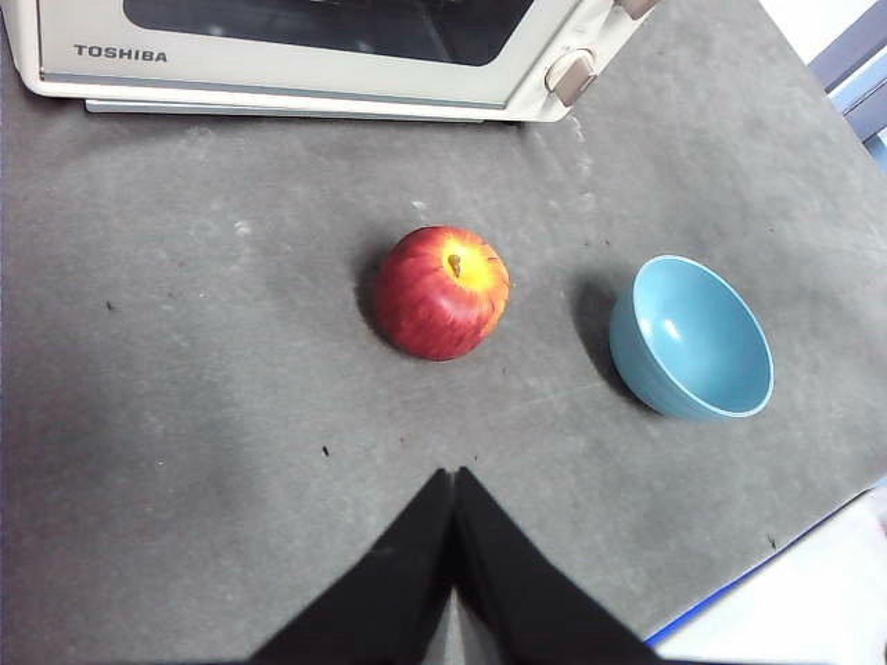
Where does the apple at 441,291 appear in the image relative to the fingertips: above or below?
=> Above.
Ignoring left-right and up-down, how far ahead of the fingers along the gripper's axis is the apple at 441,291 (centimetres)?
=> Approximately 20.9 centimetres.
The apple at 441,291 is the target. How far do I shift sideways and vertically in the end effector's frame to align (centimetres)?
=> Left by 0.7 centimetres, then down by 2.3 centimetres.
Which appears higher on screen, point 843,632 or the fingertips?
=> The fingertips.
